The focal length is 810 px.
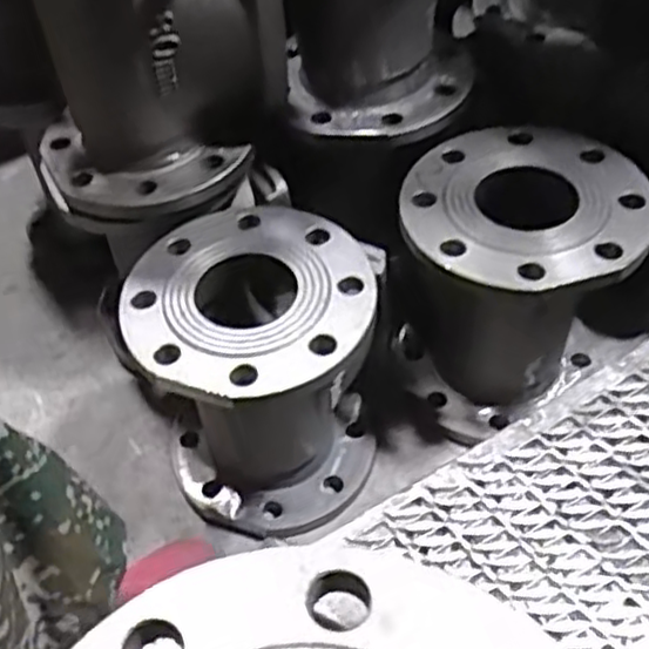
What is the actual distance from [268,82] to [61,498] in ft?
1.215

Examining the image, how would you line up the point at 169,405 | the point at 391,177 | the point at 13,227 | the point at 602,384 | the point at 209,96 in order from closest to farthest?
the point at 602,384, the point at 209,96, the point at 391,177, the point at 169,405, the point at 13,227

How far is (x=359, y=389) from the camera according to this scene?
0.777 meters

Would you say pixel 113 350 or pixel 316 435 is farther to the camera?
pixel 113 350

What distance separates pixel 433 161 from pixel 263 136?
144mm

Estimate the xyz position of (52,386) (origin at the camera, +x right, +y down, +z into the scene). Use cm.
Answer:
(-29.4, 6.7, 85.4)

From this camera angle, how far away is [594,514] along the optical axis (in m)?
0.515

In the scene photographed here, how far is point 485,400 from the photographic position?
2.579ft

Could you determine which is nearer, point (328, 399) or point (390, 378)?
point (328, 399)

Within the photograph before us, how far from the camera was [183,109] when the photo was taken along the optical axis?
647mm

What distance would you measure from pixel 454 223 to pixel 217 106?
211 mm

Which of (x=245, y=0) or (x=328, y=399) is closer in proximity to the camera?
(x=245, y=0)

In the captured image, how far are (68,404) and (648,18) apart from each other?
0.656 meters

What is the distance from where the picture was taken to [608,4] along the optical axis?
2.372 ft

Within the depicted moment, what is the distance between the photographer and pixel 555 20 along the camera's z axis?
0.757 metres

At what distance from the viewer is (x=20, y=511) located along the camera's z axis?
450mm

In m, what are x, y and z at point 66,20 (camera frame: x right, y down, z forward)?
(-0.200, -0.235, 0.625)

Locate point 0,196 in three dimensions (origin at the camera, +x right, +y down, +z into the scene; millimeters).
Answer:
(-438, -174, 1077)

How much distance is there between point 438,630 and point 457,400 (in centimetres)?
55.4

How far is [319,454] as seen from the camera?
2.397 ft

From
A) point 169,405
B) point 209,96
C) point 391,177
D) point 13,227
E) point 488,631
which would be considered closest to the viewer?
point 488,631

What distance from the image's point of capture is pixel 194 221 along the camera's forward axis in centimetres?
67.6

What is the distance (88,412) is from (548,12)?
0.589 meters
